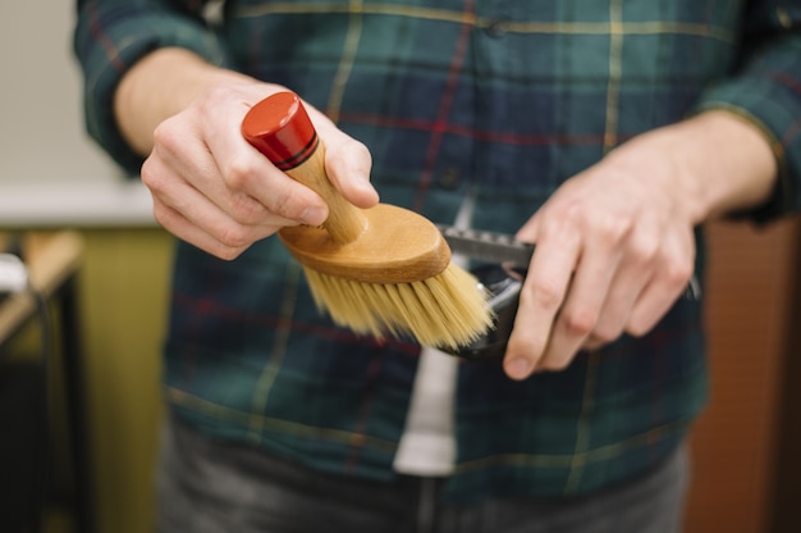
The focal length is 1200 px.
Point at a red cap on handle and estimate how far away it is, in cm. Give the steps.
Pixel: (280, 130)
Endpoints: (259, 103), (305, 160)
Apparent span = sqrt((305 - 259)^2 + (160 - 103)^2) = 73 px
Real span ≈ 3.3 cm
Distance from the camera = focal length * real span / apparent span = 1200 * 3.3 / 73 = 54.2 cm
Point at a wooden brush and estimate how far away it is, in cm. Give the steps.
Pixel: (367, 246)
Endpoints: (247, 113), (457, 346)
Apparent span = sqrt((457 - 247)^2 + (346 - 113)^2) = 314 px
Real span ≈ 16.1 cm
Distance from the camera = focal length * real span / apparent span = 1200 * 16.1 / 314 = 61.5 cm
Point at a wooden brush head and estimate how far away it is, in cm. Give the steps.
Pixel: (374, 249)
Endpoints: (287, 247), (449, 249)
Apparent span = sqrt((449 - 287)^2 + (249 - 247)^2) = 162 px
Real span ≈ 8.2 cm
Distance from the camera = focal length * real span / apparent span = 1200 * 8.2 / 162 = 60.7 cm
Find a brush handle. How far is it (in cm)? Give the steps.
Pixel: (301, 158)
Endpoints: (261, 100), (356, 237)
Apparent span = sqrt((356 - 261)^2 + (237 - 100)^2) = 167 px
Real span ≈ 7.6 cm
Distance from the camera = focal length * real span / apparent span = 1200 * 7.6 / 167 = 54.6 cm
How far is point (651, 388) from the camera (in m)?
0.85
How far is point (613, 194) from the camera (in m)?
0.67
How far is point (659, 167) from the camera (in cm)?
70.8
